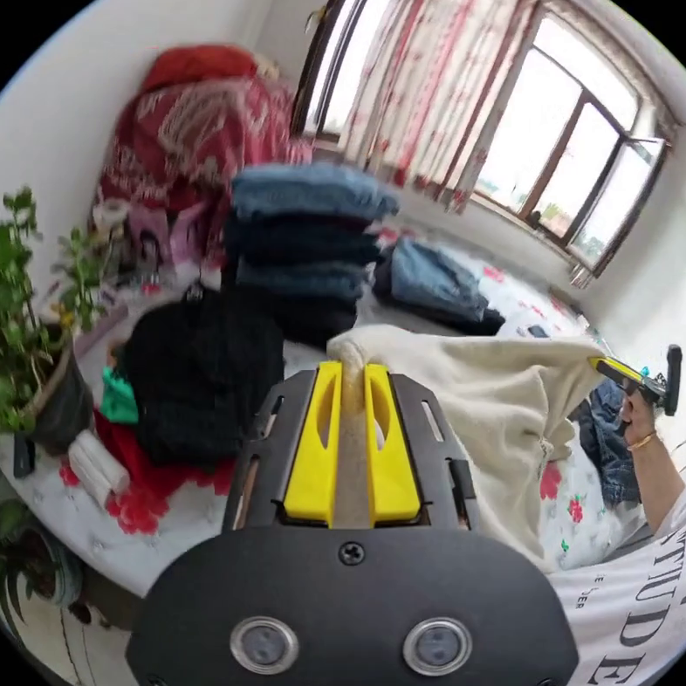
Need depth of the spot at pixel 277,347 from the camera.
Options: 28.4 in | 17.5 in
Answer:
17.5 in
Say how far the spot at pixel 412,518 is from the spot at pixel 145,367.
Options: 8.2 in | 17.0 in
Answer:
17.0 in
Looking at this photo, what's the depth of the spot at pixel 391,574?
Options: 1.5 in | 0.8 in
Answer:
1.5 in
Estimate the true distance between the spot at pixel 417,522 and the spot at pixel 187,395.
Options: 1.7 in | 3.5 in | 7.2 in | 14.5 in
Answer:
14.5 in
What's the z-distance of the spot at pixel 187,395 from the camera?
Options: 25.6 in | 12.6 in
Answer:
12.6 in
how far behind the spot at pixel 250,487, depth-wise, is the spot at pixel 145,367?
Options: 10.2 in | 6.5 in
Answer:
10.2 in
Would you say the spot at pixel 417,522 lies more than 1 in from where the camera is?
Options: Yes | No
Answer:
Yes
